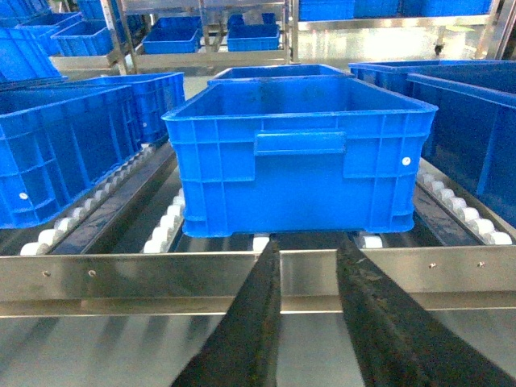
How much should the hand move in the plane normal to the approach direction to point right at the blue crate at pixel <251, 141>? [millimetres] The in-plane displacement from the gripper axis to the blue crate at pixel <251, 141> amounts to 28 mm to the left and 55 mm down.
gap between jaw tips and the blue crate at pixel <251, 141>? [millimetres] The Euclidean distance from the gripper fingertips to the blue crate at pixel <251, 141> is 280 mm.
